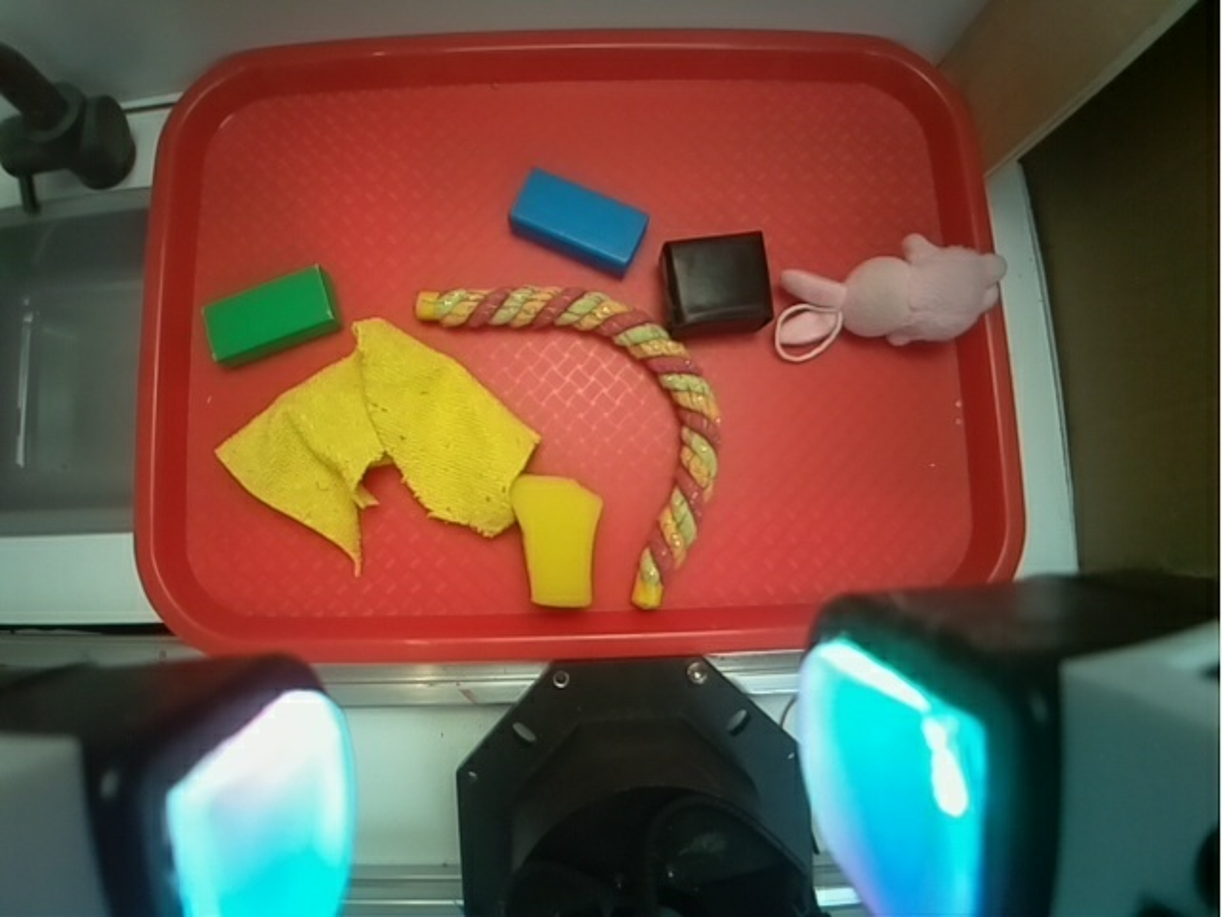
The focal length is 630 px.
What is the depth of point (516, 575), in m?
0.292
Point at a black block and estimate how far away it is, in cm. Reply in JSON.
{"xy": [716, 281], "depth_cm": 28.6}
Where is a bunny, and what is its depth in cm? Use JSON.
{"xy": [909, 297], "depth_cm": 28.1}
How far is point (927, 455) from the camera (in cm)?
30.2
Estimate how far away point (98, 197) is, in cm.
30.6
